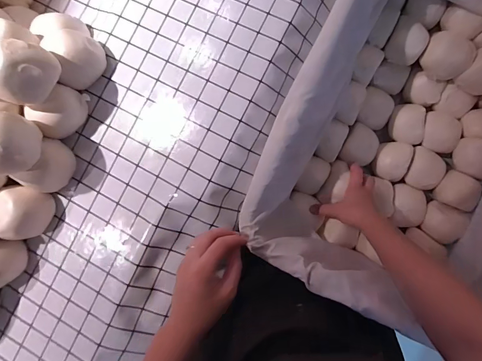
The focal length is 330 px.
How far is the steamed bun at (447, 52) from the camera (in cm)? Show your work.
Opposite edges: (419, 59), (474, 59)
Actual size ≈ 10.5 cm
Apparent size = 474 - 419 = 55 px
Distance from the camera = focal length * actual size / apparent size = 330 * 10.5 / 55 = 63.0 cm
